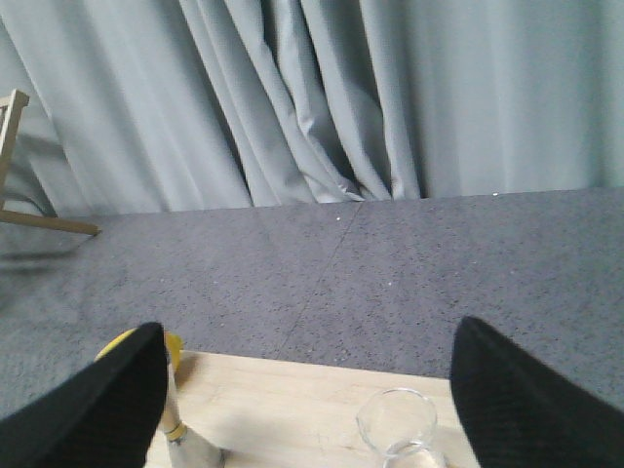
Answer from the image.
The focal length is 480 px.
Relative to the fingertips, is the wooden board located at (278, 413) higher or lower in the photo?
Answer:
lower
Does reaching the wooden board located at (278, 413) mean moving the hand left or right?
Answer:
left
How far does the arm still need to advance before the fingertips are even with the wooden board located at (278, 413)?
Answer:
approximately 23 cm
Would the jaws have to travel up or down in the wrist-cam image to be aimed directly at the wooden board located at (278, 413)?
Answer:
down
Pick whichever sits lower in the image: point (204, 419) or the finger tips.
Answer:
point (204, 419)
